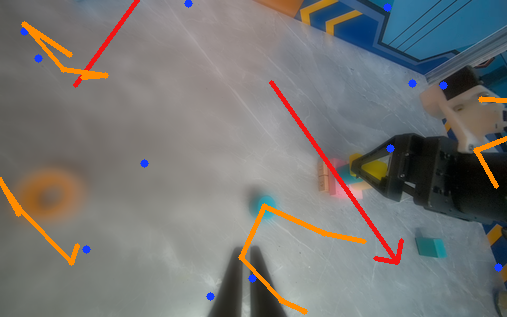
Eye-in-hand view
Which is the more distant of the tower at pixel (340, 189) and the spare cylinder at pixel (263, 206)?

The tower

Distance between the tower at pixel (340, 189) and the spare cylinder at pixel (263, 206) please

14.4 centimetres

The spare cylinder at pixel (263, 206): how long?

3.8 centimetres

